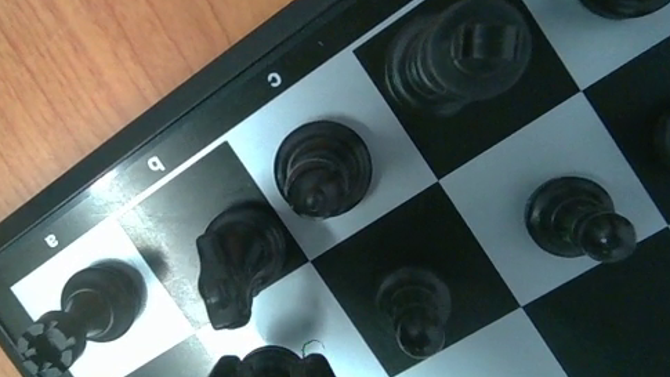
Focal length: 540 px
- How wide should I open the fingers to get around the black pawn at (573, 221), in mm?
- 14 millimeters
